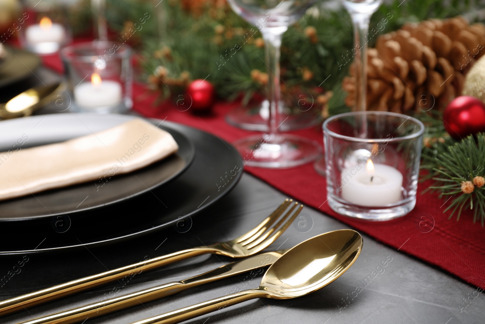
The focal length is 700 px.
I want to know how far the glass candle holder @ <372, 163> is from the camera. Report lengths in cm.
42.1 cm
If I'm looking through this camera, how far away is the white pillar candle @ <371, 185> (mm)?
411 mm
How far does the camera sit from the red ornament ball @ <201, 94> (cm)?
60.0 cm
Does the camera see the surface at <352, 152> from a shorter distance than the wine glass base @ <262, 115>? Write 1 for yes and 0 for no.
1
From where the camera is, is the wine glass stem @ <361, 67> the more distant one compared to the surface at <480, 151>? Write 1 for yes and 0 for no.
1
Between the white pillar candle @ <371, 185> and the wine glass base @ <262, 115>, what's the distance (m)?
0.212 m
